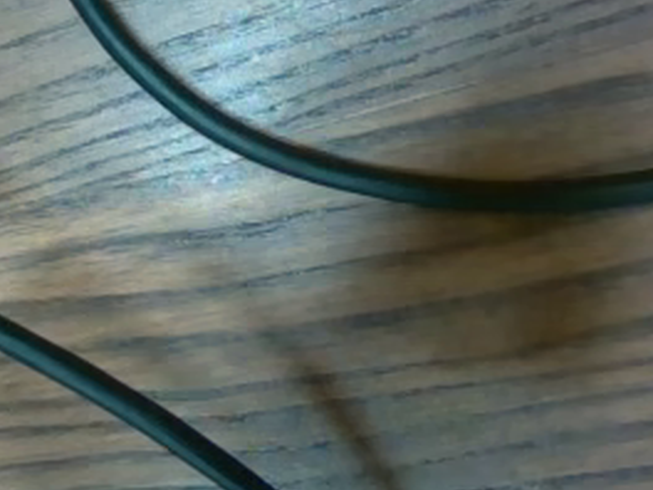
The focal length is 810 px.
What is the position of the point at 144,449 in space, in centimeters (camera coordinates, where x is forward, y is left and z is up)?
(13.9, 3.2, -3.6)

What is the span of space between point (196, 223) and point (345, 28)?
1.50 inches

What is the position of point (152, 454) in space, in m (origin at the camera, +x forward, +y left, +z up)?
(0.139, 0.031, -0.037)

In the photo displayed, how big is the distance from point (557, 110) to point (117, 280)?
0.073 metres

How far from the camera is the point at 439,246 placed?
13.1cm

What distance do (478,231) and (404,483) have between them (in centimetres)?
4.4

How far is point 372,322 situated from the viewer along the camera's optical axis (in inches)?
5.24

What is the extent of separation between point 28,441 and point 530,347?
8.7 cm

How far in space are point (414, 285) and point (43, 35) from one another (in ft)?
0.237

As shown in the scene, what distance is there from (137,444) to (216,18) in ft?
0.242

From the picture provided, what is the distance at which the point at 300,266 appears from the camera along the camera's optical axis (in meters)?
0.132

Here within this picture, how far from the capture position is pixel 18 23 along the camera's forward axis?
126 mm

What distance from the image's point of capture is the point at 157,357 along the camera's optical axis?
135mm

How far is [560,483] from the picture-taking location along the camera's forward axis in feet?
0.449

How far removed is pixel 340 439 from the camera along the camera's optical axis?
0.137m

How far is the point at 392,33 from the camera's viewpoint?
125 mm

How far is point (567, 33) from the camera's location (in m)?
0.124

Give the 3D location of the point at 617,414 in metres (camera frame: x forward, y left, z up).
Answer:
(0.134, -0.044, -0.026)
